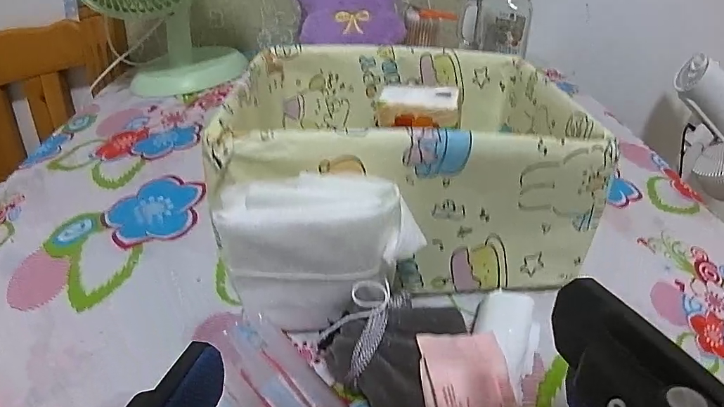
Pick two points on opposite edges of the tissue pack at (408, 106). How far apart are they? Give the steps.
Actual size ≈ 5.3 cm
Edges: (375, 106), (459, 106)
Size in pixels = 459 - 375 = 84 px
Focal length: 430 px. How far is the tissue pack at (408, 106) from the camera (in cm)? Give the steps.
Depth = focal length · actual size / size in pixels = 430 · 5.3 / 84 = 27.1 cm
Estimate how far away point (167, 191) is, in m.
0.306
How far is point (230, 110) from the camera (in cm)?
19.5
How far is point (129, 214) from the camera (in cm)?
27.9
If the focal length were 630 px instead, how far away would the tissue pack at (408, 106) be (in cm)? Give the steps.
Depth = focal length · actual size / size in pixels = 630 · 5.3 / 84 = 39.8 cm
